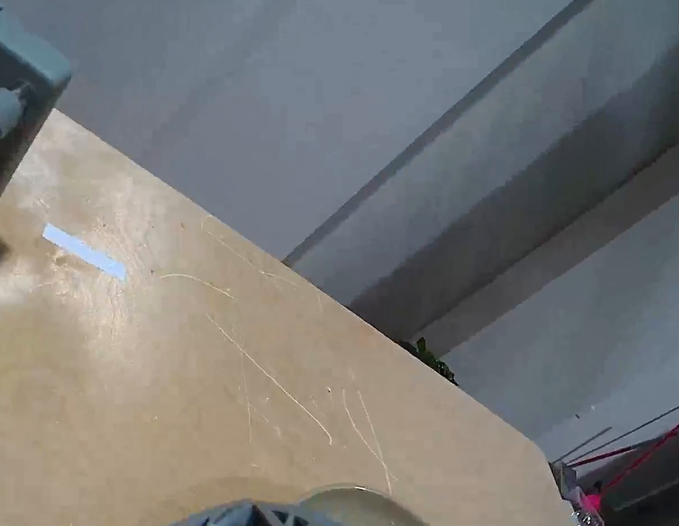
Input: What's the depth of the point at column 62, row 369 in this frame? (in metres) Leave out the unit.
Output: 0.20
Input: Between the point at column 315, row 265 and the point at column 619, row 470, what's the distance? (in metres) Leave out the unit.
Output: 2.63
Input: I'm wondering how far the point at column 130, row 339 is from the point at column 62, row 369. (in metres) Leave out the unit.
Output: 0.04
